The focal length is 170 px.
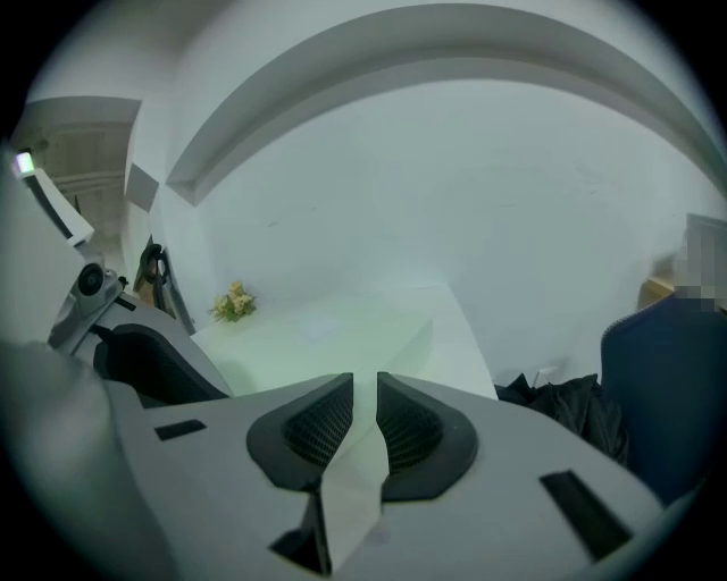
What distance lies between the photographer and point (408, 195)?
0.385m

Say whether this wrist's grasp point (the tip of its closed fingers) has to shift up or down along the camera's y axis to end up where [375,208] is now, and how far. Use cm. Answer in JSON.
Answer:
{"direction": "up", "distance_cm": 26.6}

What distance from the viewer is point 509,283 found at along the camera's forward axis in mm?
376

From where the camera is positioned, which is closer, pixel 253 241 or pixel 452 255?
pixel 452 255

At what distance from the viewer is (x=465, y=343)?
0.714ft

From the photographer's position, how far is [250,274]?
0.630 m

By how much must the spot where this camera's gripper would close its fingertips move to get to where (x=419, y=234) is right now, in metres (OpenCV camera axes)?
(0.143, -0.194, 0.304)

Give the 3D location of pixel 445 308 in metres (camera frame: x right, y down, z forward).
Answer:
(0.160, 0.036, 0.325)

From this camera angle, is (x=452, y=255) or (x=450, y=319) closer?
(x=450, y=319)

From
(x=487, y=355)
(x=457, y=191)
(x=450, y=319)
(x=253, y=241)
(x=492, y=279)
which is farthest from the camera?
(x=253, y=241)

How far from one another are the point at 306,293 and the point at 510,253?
622mm

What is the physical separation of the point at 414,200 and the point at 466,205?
0.420 feet

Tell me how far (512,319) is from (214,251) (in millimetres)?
1226

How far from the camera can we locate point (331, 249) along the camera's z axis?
1.617ft

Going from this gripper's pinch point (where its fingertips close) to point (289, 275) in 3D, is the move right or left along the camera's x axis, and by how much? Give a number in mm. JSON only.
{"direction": "left", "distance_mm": 262}

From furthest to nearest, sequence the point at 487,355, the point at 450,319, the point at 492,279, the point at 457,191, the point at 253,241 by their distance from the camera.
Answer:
the point at 253,241 → the point at 487,355 → the point at 492,279 → the point at 457,191 → the point at 450,319

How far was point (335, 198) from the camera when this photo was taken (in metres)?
0.437

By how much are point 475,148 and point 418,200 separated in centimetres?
19.6

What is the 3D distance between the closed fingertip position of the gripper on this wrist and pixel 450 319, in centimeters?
23.7

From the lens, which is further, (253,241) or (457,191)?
(253,241)

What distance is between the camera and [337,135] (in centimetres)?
37.1

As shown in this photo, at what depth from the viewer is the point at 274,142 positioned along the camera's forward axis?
16.43 inches

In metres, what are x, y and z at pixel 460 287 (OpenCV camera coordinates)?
(0.252, -0.007, 0.422)

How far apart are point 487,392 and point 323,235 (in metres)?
0.505

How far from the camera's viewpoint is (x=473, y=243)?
0.377 metres

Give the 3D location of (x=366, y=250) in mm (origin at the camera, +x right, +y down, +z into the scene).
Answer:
(2, -111, 465)

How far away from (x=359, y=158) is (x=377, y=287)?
358 mm
